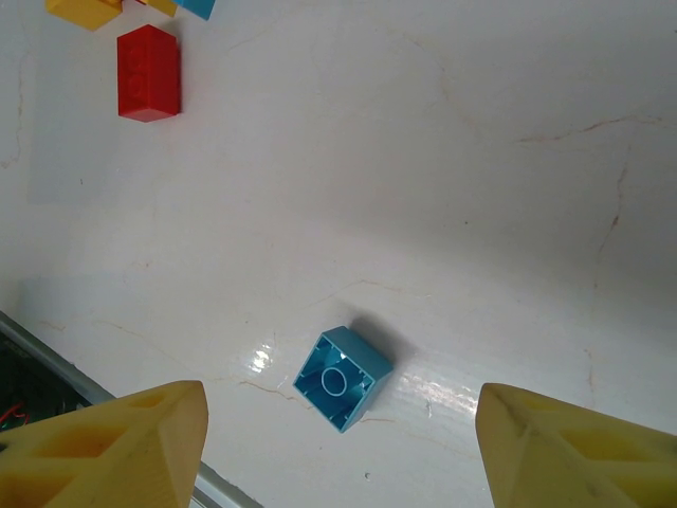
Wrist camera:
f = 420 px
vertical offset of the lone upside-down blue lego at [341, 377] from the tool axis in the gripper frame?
6.1cm down

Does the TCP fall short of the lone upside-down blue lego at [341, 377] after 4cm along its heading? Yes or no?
Yes

